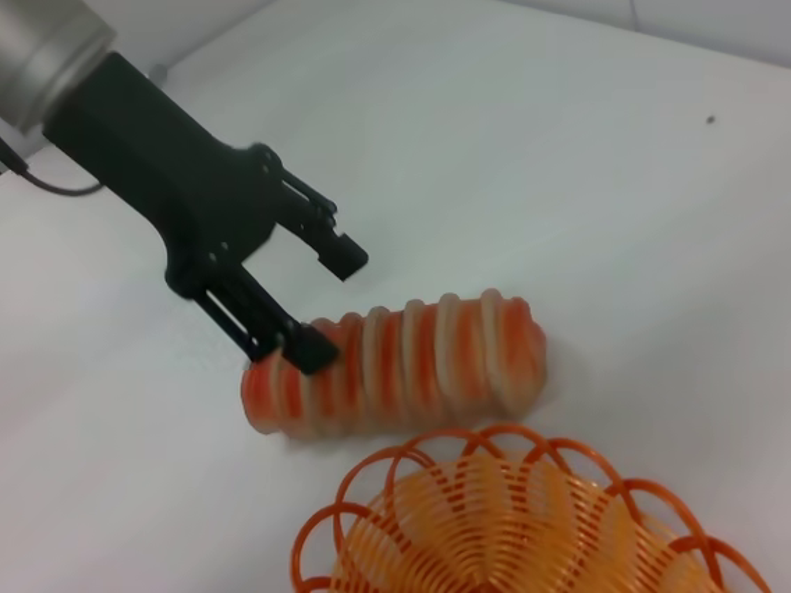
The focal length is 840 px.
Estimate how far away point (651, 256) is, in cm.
40.3
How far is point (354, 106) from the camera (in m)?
0.632
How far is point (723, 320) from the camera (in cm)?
36.0
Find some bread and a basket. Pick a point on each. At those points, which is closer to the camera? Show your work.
Bread: pixel (431, 358), depth ≈ 35.2 cm
Basket: pixel (513, 522), depth ≈ 30.9 cm
Compare the depths: 30.9 < 35.2
Answer: basket
